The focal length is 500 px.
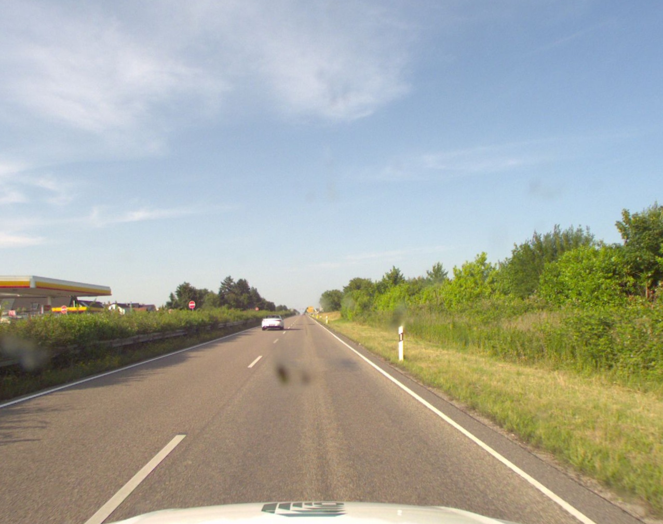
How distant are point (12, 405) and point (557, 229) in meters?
34.0

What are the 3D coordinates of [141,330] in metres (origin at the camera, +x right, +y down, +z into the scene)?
(-7.49, 2.65, 19.02)

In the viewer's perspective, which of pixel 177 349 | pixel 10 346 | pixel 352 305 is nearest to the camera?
pixel 10 346

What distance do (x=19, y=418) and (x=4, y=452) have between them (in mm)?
2022

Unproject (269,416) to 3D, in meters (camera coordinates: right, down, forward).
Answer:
(-0.95, 2.29, 7.31)

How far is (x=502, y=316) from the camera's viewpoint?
27.4 metres

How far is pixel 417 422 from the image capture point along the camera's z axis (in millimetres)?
6835

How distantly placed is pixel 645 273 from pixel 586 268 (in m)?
2.76

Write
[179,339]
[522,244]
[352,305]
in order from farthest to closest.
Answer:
[352,305], [522,244], [179,339]

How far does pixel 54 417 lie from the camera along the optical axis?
279 inches

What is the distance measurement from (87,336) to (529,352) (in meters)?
13.1

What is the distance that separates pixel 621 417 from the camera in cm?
692

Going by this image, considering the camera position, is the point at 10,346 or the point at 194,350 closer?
the point at 10,346

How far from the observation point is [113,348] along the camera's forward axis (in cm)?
1591

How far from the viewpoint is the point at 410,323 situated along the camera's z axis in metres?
34.5

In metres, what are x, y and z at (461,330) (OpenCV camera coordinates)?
(5.81, 3.15, 23.12)

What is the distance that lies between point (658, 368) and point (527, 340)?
481 centimetres

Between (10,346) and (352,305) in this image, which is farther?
(352,305)

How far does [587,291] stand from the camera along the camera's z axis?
28640 millimetres

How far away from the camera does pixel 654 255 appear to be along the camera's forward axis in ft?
93.8

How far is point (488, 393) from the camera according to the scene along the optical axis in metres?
9.28

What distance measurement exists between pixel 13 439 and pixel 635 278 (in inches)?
1213

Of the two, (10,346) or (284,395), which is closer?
(284,395)
